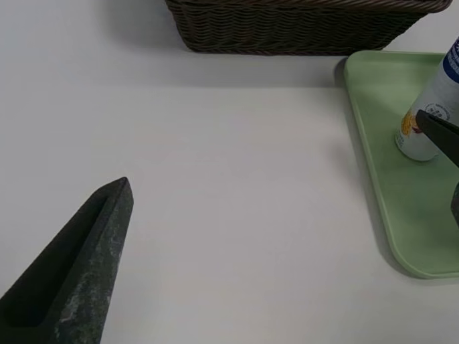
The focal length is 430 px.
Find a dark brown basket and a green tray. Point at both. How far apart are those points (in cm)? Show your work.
Dark brown basket: pixel (323, 8), depth ≈ 39.5 cm
Green tray: pixel (388, 75), depth ≈ 48.7 cm
Offset across the image ≈ 9.3 cm
Depth offset = 48.7 - 39.5 = 9.2 cm
Straight-line distance = √(offset across the image² + depth offset²) = √(9.3² + 9.2²) = 13.1 cm
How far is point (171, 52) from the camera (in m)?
0.46
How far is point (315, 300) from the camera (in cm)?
35.0
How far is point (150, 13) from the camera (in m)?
0.49
